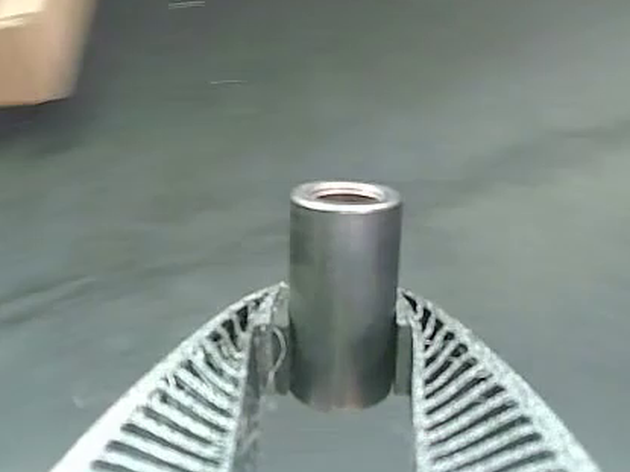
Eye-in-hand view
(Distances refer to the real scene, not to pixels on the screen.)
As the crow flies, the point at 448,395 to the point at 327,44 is 219 mm.
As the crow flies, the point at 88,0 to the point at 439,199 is 189 mm.
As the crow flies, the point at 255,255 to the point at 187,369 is 136 mm.
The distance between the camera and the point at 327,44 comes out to 292 mm.
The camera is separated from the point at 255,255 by 240 mm.
